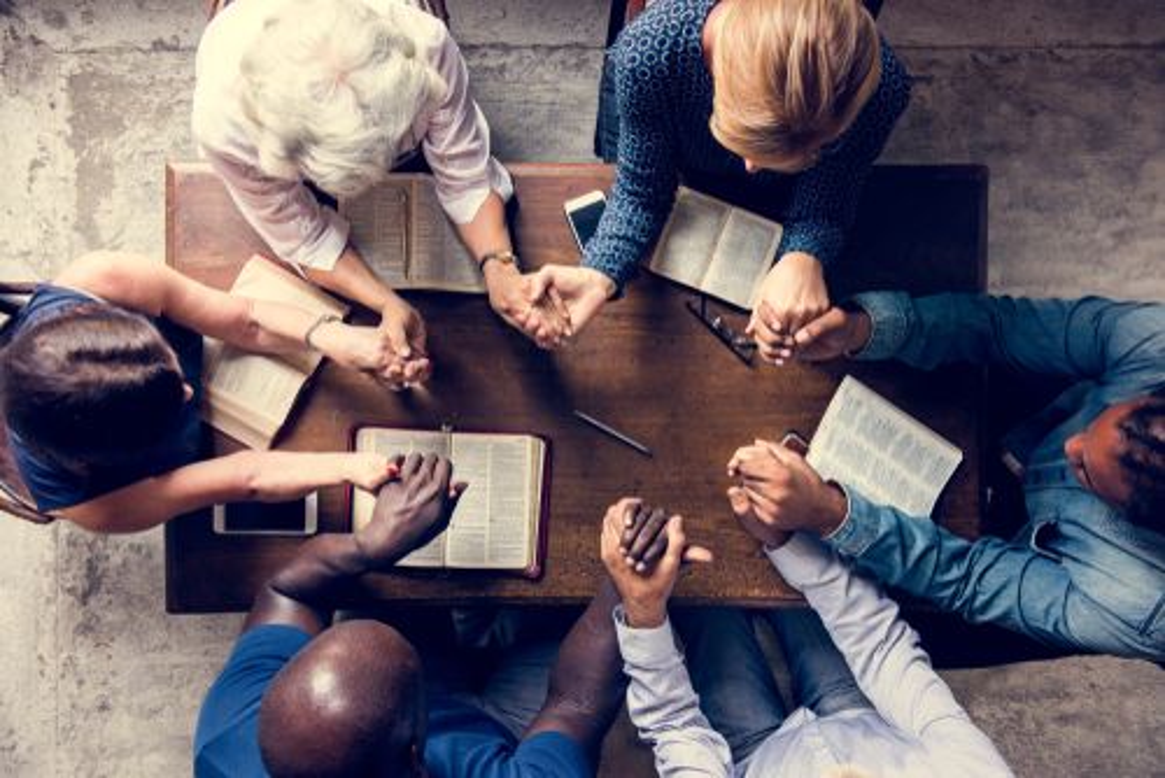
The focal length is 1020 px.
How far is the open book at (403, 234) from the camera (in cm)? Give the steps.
Edges: (393, 174), (456, 293)
Actual size parallel to the image plane: about 29.2 cm
Size in the image = sqrt((456 - 393)^2 + (293 - 174)^2) = 135 px
Depth = focal length * actual size / size in the image = 1020 * 29.2 / 135 = 220.6 cm
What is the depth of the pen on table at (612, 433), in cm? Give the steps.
Edges: (572, 412), (652, 454)
Actual size parallel to the image plane: about 19.8 cm
Size in the image = sqrt((652 - 572)^2 + (454 - 412)^2) = 90 px
Depth = focal length * actual size / size in the image = 1020 * 19.8 / 90 = 224.4 cm
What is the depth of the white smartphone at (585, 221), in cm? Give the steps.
Edges: (585, 192), (584, 249)
Actual size parallel to the image plane: about 12.5 cm
Size in the image = sqrt((585 - 584)^2 + (249 - 192)^2) = 57 px
Depth = focal length * actual size / size in the image = 1020 * 12.5 / 57 = 223.7 cm
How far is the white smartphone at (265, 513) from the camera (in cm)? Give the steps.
Edges: (212, 526), (318, 513)
Actual size parallel to the image plane: about 23.3 cm
Size in the image = sqrt((318 - 212)^2 + (526 - 513)^2) = 107 px
Depth = focal length * actual size / size in the image = 1020 * 23.3 / 107 = 222.1 cm
